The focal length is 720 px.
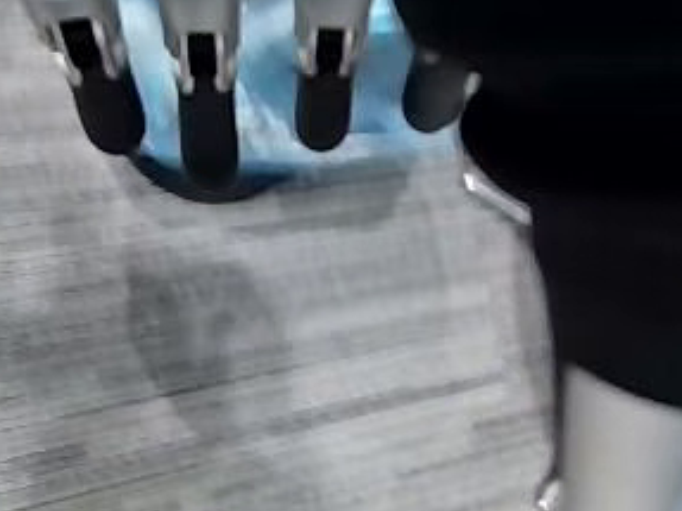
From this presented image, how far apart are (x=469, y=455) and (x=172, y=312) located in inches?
11.93

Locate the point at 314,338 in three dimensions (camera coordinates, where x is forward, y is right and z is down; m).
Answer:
(0.615, -0.024, 0.072)

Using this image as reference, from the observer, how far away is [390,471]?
0.627 meters

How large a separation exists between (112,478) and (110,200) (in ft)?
0.718

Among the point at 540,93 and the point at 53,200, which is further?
the point at 53,200

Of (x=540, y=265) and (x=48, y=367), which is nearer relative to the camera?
(x=540, y=265)

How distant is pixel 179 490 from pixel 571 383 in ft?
1.743

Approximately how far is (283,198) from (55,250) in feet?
0.641

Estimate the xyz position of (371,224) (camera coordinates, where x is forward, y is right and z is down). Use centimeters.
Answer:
(65.1, 2.6, -2.7)

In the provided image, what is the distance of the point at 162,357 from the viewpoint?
1.836 ft

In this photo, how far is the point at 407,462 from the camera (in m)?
0.635

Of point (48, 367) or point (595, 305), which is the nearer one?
point (595, 305)

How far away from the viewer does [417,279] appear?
2.175ft

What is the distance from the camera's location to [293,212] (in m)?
0.623

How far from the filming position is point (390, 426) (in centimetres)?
63.3

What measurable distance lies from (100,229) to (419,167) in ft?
0.968

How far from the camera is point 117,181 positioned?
0.564 meters

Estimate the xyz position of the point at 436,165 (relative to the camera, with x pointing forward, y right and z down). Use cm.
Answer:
(68.5, 8.6, -8.3)

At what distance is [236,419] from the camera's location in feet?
1.895

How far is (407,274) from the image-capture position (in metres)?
0.659
